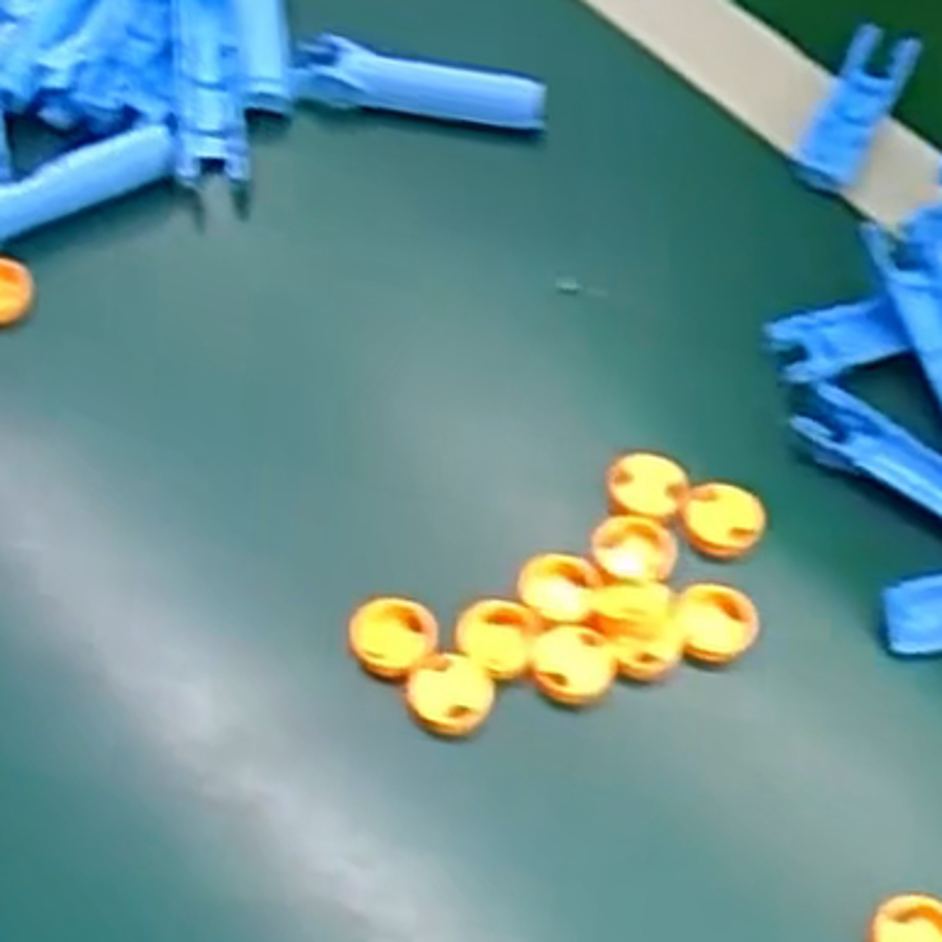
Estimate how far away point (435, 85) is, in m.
0.528
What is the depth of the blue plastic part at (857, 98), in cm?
55.2
